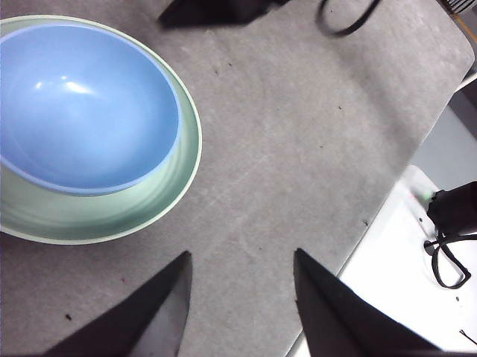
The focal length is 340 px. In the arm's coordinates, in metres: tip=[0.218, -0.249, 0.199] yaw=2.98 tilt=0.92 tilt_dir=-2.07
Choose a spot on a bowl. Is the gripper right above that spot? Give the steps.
Bowl: pixel (82, 112)
Going straight down, the gripper lands at: (153, 315)
Offset right in the image ≈ -0.084 m
Offset up in the image ≈ 0.155 m
Image right, in the arm's axes = (cos(yaw), sin(yaw)) = (cos(2.98), sin(2.98)) = (-0.987, 0.161)
Image up, in the arm's axes = (-sin(yaw), cos(yaw)) = (-0.161, -0.987)
Move = offset right · image right + offset up · image up = -0.084 · (-0.987, 0.161) + 0.155 · (-0.161, -0.987) = (0.058, -0.167) m
New position = tip + move = (0.218, -0.249) + (0.058, -0.167) = (0.276, -0.416) m
Distance to move = √(0.058² + (-0.167)²) = 0.177 m
Lined up (within 0.02 m)? 0.177 ≥ 0.02, so no
